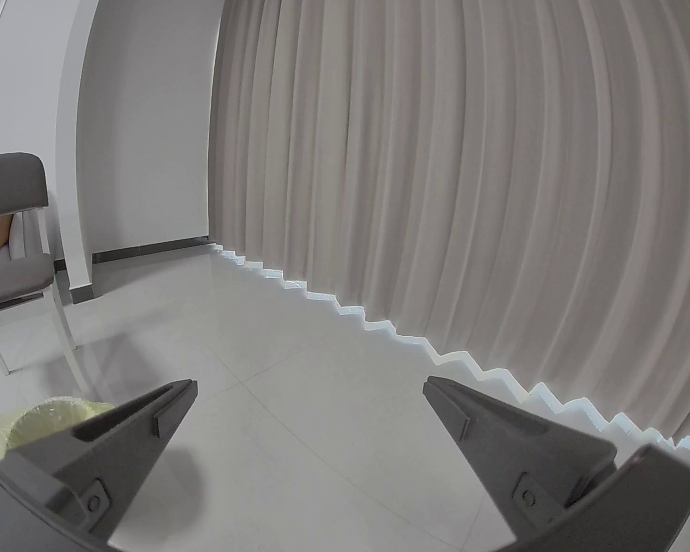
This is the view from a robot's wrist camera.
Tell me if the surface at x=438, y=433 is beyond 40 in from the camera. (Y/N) N
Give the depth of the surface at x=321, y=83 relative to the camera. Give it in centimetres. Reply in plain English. The estimated depth of the surface at x=321, y=83 from the camera is 107.7 cm.
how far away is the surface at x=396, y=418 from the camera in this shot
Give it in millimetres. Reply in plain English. Relative to the camera, the surface at x=396, y=418 sits at a depth of 735 mm.
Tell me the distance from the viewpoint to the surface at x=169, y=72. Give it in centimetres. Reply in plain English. The surface at x=169, y=72 has a depth from the camera of 133.8 cm.
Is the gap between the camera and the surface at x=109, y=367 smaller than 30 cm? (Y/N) N
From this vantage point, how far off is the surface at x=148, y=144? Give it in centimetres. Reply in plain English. From the viewpoint of this photo, the surface at x=148, y=144 is 145.6 cm away.
